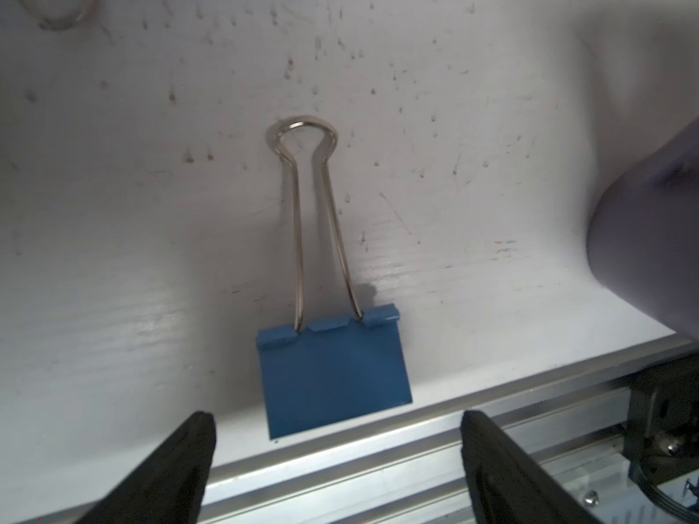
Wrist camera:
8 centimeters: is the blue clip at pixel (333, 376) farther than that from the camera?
Yep
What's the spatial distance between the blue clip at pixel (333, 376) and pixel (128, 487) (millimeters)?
Roughly 60 millimeters
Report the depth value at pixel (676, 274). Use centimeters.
Roughly 11.0 centimeters
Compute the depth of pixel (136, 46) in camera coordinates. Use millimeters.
Roughly 83 millimeters
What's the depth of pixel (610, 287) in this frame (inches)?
Roughly 5.7 inches
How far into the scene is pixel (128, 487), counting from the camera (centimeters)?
Roughly 6.3 centimeters
